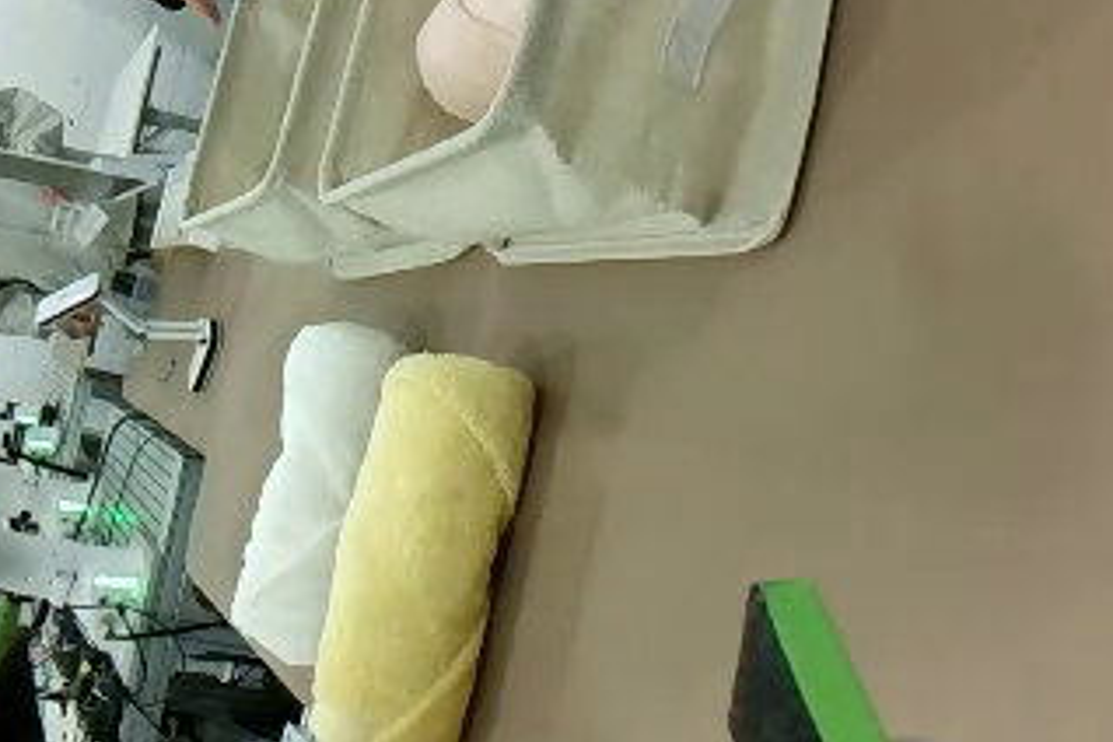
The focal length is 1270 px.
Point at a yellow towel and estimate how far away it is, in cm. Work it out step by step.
Location: (439, 488)
Opposite edges: (340, 549), (483, 583)
Apparent size = sqrt((483 - 340)^2 + (583 - 549)^2) = 147 px
Physical size ≈ 7.4 cm
Distance = focal length * physical size / apparent size = 1270 * 7.4 / 147 = 63.9 cm
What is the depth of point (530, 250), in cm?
68.1
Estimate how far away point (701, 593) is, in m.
0.48
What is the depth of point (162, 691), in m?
2.14
